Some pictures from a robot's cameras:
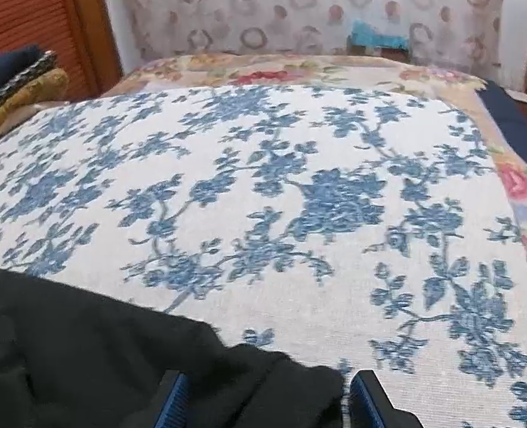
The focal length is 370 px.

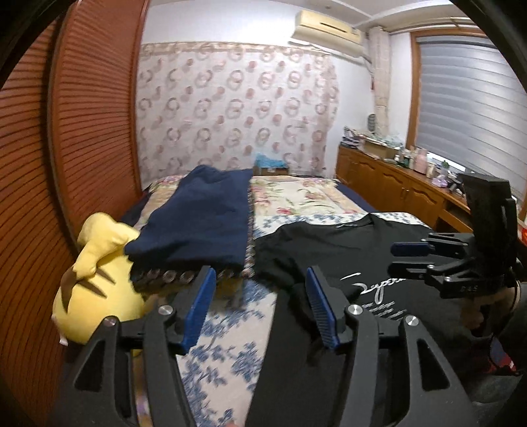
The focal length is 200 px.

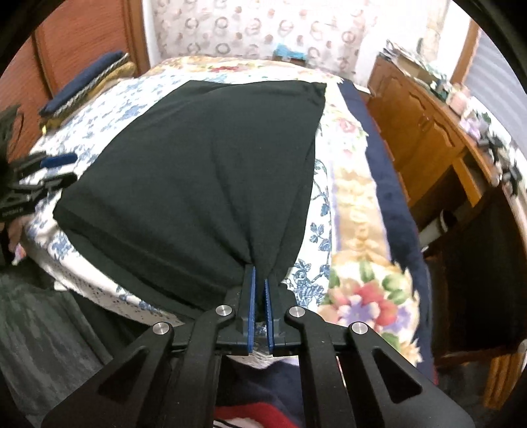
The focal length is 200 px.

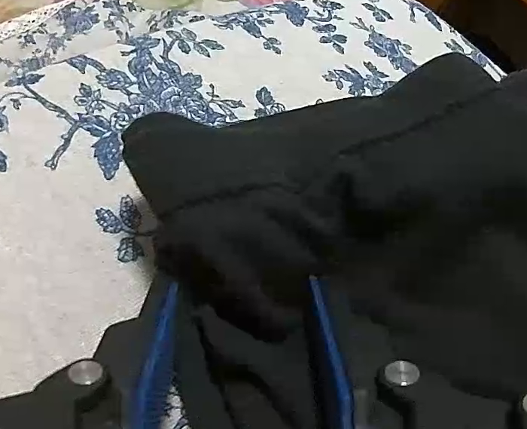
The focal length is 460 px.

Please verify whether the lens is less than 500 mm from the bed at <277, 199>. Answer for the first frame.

Yes

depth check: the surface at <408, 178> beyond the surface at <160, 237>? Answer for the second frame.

Yes

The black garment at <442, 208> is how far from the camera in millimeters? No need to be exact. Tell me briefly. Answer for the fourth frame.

The black garment at <442, 208> sits about 124 mm away.

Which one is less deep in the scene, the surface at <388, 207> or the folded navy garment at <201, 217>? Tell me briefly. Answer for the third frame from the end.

The folded navy garment at <201, 217> is closer.

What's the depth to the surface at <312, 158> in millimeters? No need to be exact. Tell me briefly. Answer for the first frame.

Looks like 235 mm.

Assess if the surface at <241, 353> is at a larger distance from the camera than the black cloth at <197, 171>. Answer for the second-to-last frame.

No

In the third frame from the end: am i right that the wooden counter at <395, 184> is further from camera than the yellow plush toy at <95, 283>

Yes

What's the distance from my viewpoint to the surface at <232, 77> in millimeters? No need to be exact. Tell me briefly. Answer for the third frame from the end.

Estimated at 1655 mm.

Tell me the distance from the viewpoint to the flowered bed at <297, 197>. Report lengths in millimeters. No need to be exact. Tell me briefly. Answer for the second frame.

Roughly 1267 mm from the viewpoint.

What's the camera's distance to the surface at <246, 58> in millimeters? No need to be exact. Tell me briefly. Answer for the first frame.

Looks like 1413 mm.

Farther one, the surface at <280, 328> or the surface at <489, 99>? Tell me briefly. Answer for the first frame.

The surface at <489, 99>, I'd say.

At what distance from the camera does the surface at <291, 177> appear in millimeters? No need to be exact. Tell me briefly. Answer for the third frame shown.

Around 186 mm.

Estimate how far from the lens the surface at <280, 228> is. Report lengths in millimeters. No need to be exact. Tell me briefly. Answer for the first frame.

It's about 185 mm away.

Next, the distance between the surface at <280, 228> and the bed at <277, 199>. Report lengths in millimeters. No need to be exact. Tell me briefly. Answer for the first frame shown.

roughly 24 mm

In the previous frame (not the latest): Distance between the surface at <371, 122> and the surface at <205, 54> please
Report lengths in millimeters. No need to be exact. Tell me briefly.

approx 1860 mm

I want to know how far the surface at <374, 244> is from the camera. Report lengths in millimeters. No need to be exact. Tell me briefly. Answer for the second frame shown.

Close to 370 mm.

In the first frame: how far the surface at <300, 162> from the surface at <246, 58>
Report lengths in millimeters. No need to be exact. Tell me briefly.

Roughly 1329 mm.

